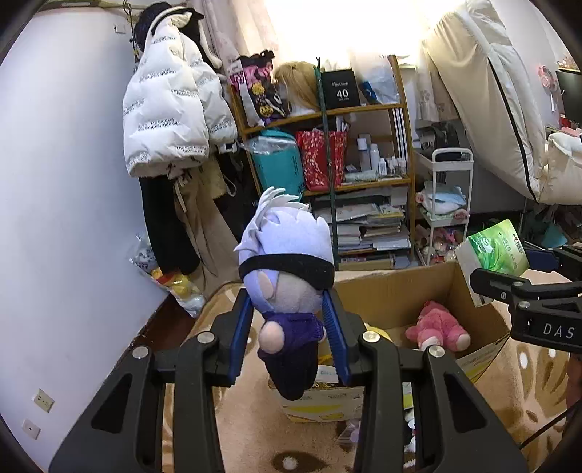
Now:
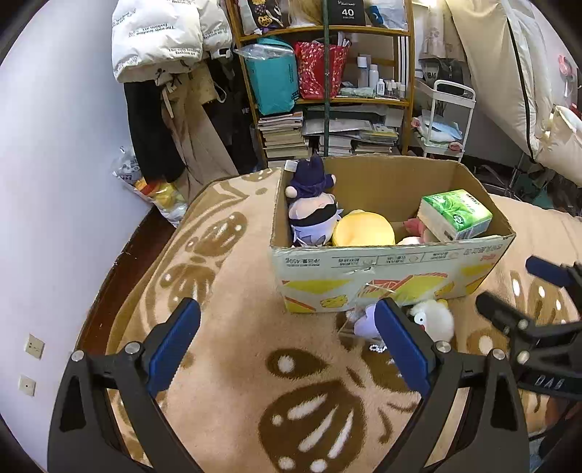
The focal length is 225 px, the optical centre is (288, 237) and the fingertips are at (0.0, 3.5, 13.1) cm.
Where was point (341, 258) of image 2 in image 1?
[330, 395]
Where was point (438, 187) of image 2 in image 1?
[437, 292]
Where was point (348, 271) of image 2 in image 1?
[339, 400]
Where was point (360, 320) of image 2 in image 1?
[354, 431]
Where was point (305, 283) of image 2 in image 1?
[302, 408]
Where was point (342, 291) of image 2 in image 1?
[338, 410]
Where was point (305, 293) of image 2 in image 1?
[304, 412]
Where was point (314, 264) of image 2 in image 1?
[307, 398]
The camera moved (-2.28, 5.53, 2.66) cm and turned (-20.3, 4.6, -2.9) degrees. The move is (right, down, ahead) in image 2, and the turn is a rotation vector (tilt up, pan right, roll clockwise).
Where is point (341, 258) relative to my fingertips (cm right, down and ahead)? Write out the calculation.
Same point in image 1: (330, 395)
Lens distortion: too large to triangulate
Depth ≈ 15.9 cm
Right of the camera = (x − centre x) × depth / focal length = (341 − 288) × 15.9 / 225 = 3.7 cm
Down from the camera = (y − centre y) × depth / focal length = (258 − 237) × 15.9 / 225 = 1.5 cm
From the fingertips = (right, down, depth) − fingertips = (3.7, 1.5, 15.9) − (0.0, 3.5, 13.1) = (3.7, -2.0, 2.8) cm
Between the fingers? no
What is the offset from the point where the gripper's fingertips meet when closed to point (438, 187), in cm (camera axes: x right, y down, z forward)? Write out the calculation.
Same point in image 1: (437, 292)
Lens distortion: too large to triangulate
Depth ≈ 25.8 cm
Right of the camera ≈ 21.0 cm
Down from the camera ≈ -6.9 cm
From the fingertips = (right, down, depth) − fingertips = (21.0, -6.9, 25.8) − (0.0, 3.5, 13.1) = (21.0, -10.4, 12.7) cm
Between the fingers? no
